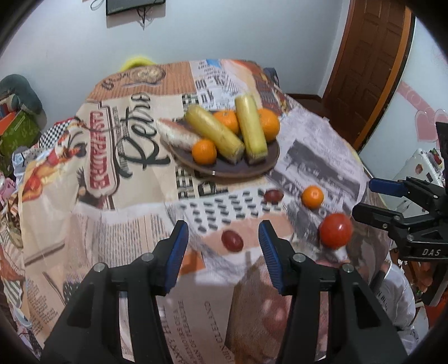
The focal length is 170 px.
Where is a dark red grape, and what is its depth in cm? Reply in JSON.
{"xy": [231, 240], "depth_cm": 18.0}
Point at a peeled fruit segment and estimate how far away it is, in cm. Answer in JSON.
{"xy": [175, 134], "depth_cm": 24.5}
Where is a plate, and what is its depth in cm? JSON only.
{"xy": [224, 171], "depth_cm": 24.2}
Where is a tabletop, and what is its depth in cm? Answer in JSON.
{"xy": [134, 224], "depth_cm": 19.3}
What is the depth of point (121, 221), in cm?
19.4
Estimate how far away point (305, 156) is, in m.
0.305
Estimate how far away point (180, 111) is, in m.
0.370
